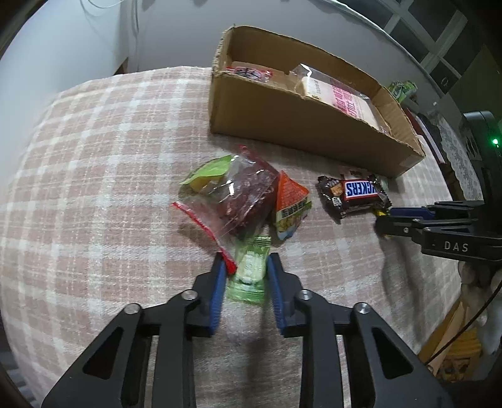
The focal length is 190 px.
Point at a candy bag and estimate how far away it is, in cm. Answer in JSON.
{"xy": [231, 208], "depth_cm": 11.0}
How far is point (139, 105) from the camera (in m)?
0.158
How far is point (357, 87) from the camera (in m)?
0.236
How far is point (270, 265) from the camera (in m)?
0.110
